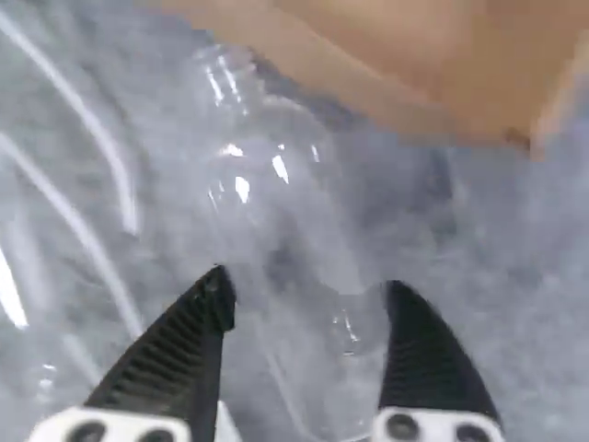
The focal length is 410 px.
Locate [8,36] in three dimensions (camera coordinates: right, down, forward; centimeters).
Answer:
(-8.3, -5.3, 11.7)

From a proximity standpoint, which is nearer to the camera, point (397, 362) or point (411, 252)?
point (397, 362)

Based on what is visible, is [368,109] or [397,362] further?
[368,109]

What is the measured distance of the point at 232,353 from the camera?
0.15 metres

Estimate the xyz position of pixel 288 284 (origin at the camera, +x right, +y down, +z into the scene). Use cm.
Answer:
(-0.5, 2.1, 14.3)

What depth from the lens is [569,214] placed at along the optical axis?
0.15 m

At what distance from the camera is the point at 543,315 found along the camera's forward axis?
158 mm

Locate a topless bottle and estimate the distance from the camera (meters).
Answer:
(277,203), 0.137 meters

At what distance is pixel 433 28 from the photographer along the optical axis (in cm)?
13.3

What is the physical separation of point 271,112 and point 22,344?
4.37 inches

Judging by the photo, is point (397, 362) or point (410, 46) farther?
point (410, 46)

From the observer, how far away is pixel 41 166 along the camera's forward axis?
0.12m

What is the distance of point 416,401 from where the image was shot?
8.3cm

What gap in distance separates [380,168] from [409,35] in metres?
0.04

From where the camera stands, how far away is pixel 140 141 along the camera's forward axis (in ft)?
0.42

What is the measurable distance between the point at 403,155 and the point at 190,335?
87 mm

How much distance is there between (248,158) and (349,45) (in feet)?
0.16

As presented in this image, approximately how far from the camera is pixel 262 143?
13.2 cm
